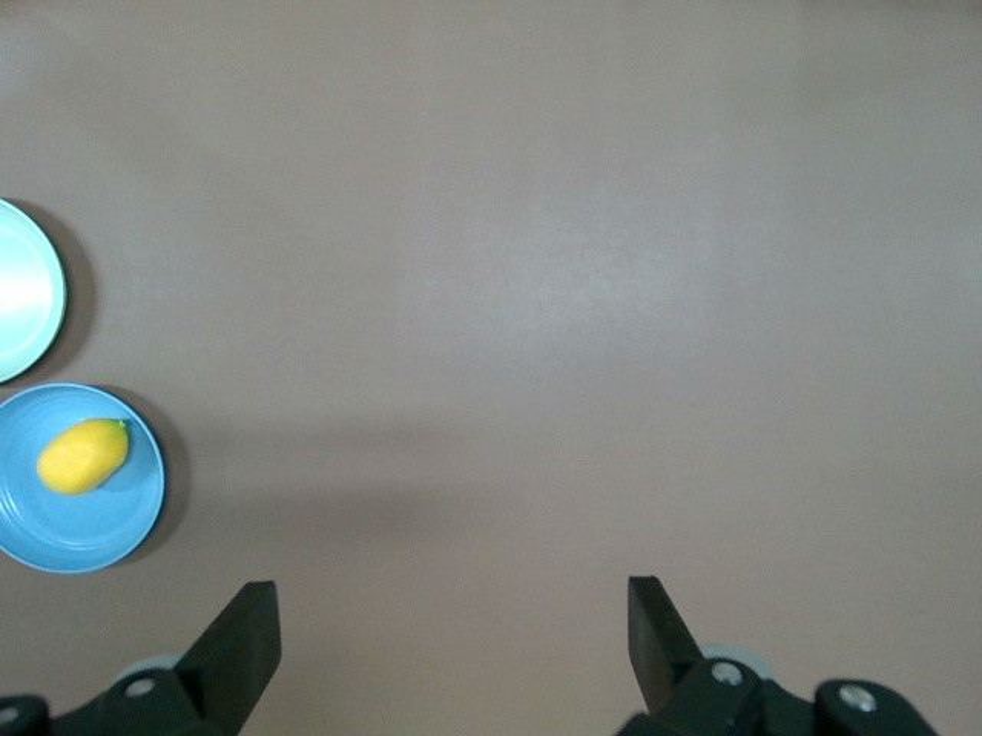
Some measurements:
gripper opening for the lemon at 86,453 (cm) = 5.7
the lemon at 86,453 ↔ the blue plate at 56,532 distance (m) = 0.147
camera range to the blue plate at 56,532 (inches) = 25.0
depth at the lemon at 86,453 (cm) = 56.3
